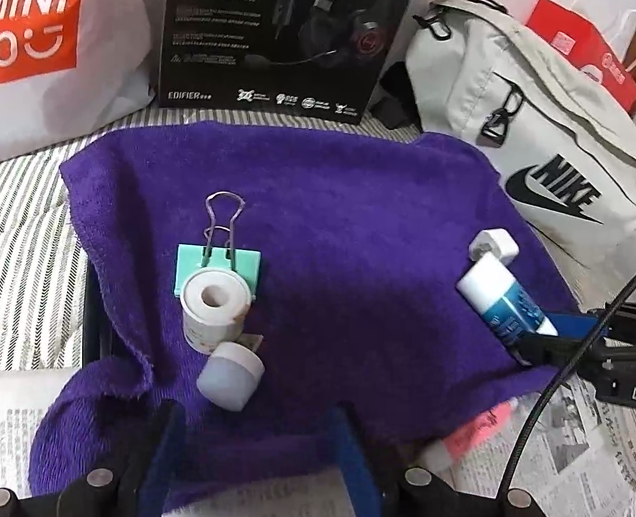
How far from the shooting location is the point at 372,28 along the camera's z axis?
0.285m

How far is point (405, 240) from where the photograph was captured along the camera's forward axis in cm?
25.7

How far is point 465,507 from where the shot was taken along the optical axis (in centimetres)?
6.6

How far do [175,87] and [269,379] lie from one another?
0.887ft

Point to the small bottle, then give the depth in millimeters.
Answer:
[232,379], 134 millimeters

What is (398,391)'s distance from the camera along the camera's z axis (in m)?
0.175

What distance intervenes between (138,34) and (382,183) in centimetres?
23.4

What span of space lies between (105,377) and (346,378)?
113 millimetres

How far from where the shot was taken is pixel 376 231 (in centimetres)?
25.3

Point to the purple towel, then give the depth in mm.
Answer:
[352,204], 264 mm

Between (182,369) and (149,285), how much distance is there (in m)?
0.048

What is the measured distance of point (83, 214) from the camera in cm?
14.8

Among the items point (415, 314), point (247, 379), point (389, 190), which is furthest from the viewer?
point (389, 190)

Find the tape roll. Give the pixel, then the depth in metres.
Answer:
(215, 303), 0.148 metres

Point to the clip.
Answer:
(219, 261)

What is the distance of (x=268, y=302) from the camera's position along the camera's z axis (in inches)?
7.28

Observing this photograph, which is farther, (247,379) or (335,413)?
(247,379)

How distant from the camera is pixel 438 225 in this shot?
28.6 centimetres

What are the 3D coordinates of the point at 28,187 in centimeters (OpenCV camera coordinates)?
(-20.4, -6.3, 19.4)

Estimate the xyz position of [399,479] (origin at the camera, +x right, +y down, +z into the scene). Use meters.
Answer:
(0.021, 0.051, 0.071)

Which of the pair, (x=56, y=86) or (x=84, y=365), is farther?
(x=56, y=86)
